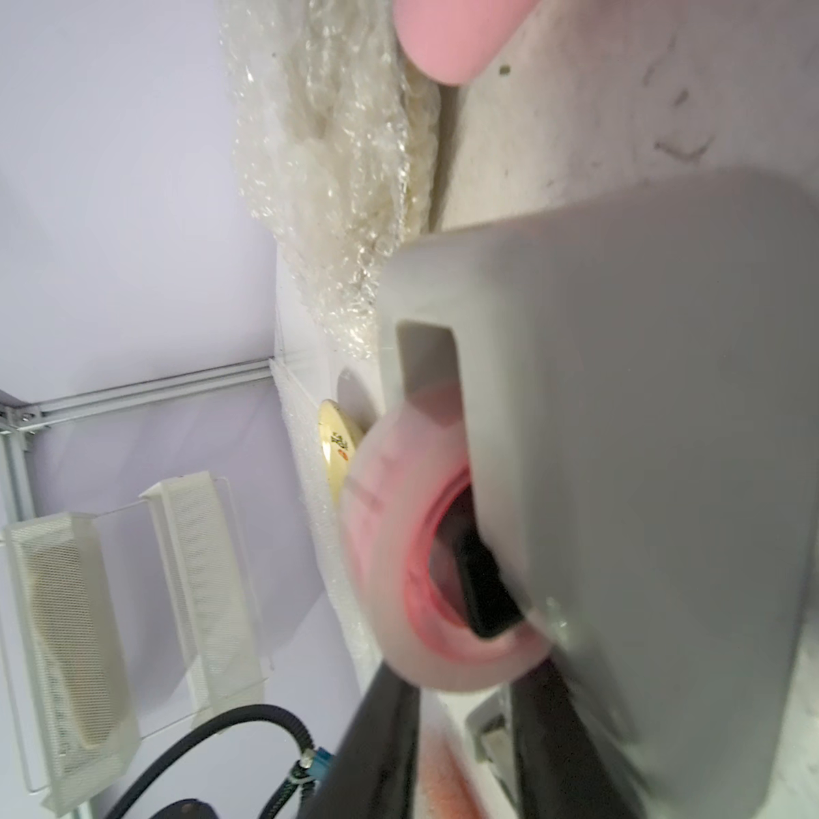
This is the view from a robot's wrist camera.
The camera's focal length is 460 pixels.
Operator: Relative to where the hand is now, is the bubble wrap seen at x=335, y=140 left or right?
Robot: left
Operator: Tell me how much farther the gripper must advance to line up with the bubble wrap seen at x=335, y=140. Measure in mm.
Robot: 96
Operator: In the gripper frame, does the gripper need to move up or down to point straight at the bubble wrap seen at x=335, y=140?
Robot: up
